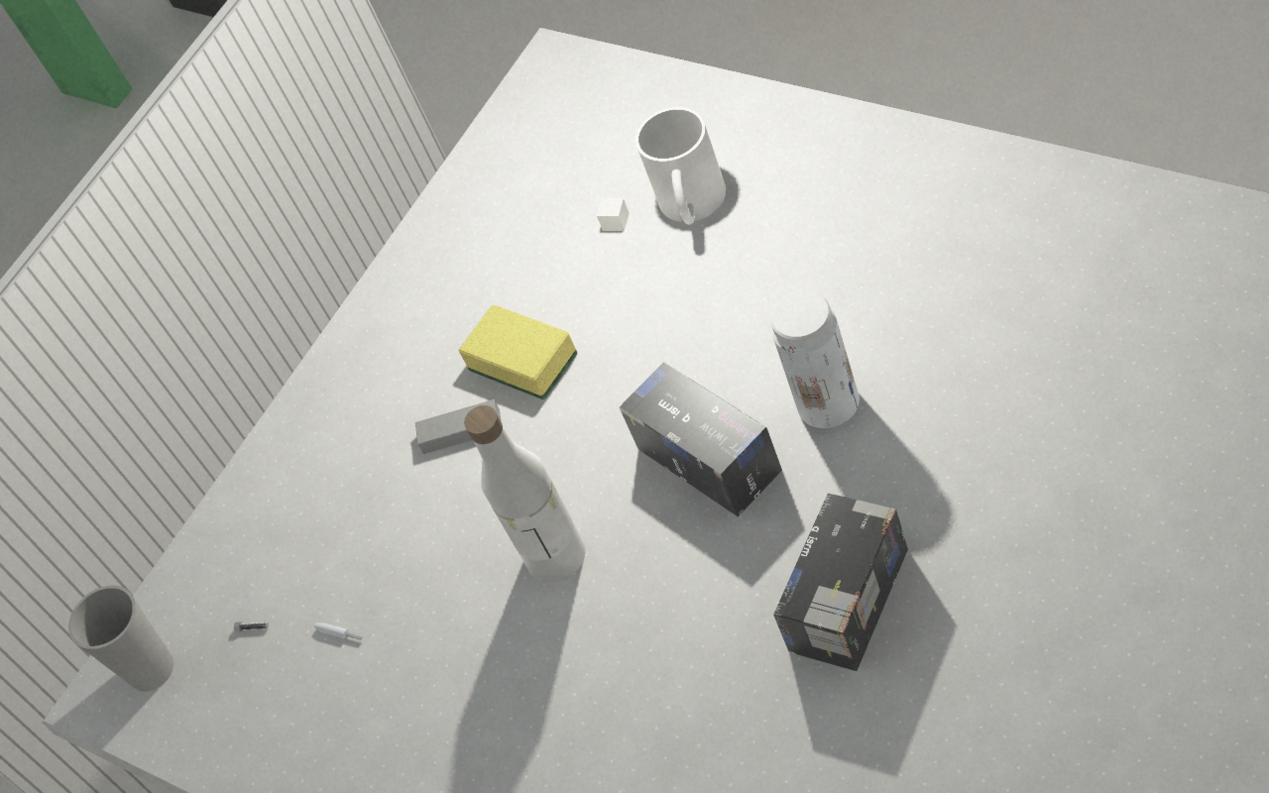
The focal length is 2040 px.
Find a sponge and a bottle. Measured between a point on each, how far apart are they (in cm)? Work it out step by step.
Sponge: at (518, 351), depth: about 207.7 cm
Bottle: at (524, 500), depth: about 183.8 cm
Difference across the image: about 14.1 cm
Depth difference = 207.7 - 183.8 = 23.9 cm
Straight-line distance = sqrt(difference across the image^2 + depth difference^2) = sqrt(14.1^2 + 23.9^2) = 27.7 cm
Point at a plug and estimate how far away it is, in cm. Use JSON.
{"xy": [335, 630], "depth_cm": 196.8}
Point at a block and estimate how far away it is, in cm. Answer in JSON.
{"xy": [613, 214], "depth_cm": 216.9}
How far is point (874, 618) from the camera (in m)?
1.821
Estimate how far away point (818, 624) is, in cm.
176.3
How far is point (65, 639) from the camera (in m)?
2.425
